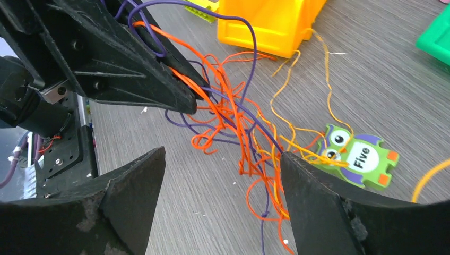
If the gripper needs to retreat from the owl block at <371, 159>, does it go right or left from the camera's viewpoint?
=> left
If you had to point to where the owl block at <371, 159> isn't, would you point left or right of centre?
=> left
